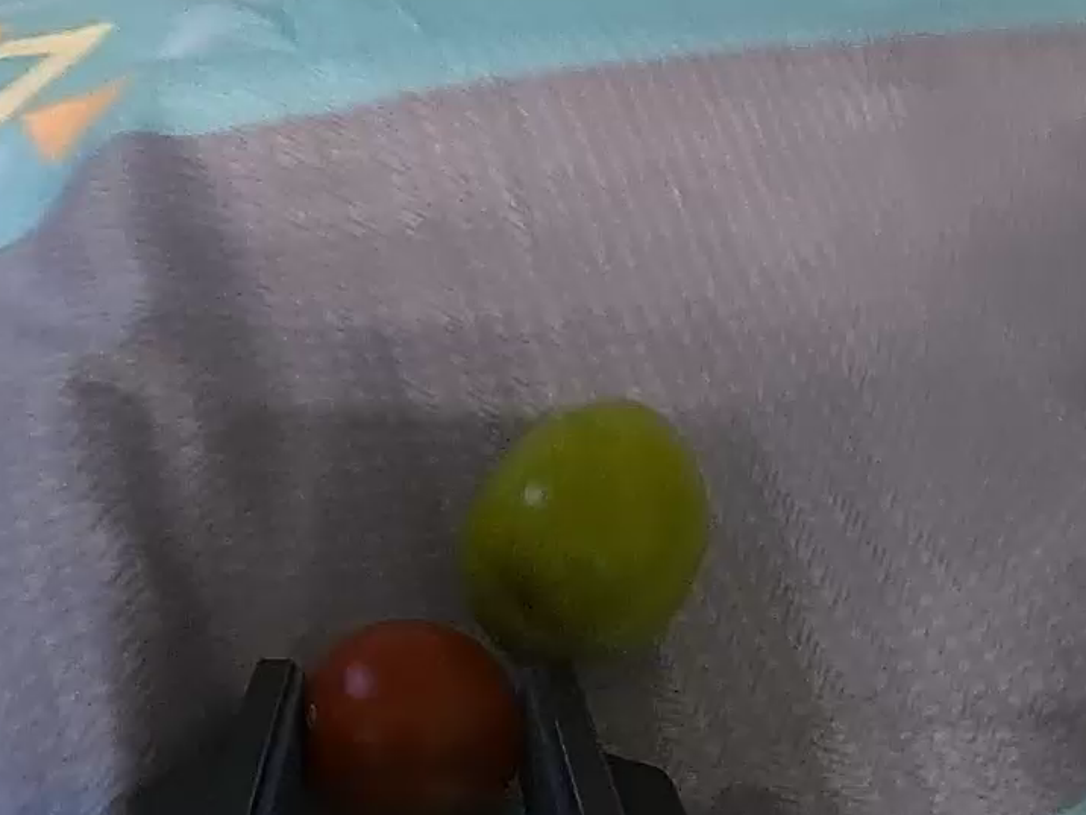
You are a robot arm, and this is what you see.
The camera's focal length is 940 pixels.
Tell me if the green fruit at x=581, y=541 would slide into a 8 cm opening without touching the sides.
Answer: Yes.
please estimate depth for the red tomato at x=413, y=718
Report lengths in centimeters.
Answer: 10.7 cm.
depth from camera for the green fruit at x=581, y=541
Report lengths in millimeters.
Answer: 117 mm.
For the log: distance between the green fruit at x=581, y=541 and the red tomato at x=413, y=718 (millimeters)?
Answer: 31 mm.
